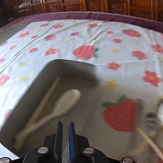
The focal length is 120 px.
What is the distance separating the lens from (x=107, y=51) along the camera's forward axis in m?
0.37

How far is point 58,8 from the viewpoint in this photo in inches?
47.57

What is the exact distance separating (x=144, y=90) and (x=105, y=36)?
0.27m

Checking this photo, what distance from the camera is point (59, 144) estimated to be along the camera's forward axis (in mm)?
83

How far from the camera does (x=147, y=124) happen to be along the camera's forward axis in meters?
0.21

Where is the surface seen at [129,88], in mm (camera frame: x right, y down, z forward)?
(110, 13, 270)

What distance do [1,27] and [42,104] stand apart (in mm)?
1500

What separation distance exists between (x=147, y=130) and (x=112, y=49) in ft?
0.87

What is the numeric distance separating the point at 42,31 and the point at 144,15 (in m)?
0.95

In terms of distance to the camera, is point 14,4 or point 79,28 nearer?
point 79,28

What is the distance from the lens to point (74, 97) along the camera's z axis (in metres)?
0.24

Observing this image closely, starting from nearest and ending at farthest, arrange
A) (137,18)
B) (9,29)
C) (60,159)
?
1. (60,159)
2. (9,29)
3. (137,18)

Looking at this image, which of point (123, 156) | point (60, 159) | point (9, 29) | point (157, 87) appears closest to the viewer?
point (60, 159)

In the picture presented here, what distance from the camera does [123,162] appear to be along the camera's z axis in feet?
0.21

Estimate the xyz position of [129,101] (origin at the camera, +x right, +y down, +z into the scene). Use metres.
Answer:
(0.102, 0.038, 0.246)

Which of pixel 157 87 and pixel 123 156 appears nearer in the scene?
pixel 123 156

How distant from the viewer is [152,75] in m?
0.29

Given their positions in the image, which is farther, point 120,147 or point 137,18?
point 137,18

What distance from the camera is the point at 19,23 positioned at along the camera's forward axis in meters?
1.15

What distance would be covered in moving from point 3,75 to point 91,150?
378 mm

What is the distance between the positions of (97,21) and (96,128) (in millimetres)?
527

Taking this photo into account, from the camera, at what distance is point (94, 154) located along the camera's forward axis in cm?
7.1

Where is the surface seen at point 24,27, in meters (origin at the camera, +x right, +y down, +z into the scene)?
(-0.340, -0.346, 0.659)
